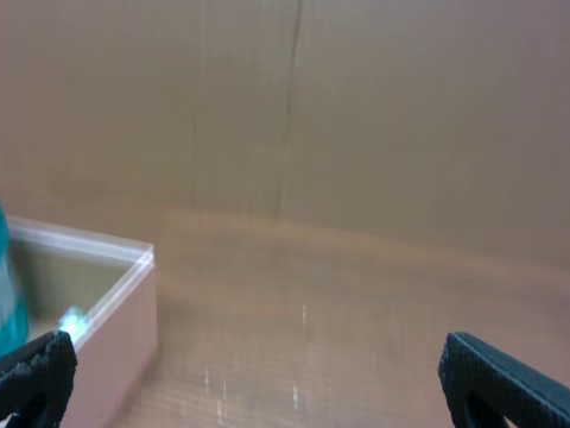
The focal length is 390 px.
Range to point (x=479, y=307)?
1) 0.870 m 2) 0.476 m
2) 0.476 m
distance camera point (x=18, y=358)
1) 0.040 m 2) 0.134 m 3) 0.073 m 4) 0.248 m
3) 0.073 m
depth of point (x=431, y=114)
1) 0.549 m 2) 1.798 m 3) 0.993 m
1) 0.549 m
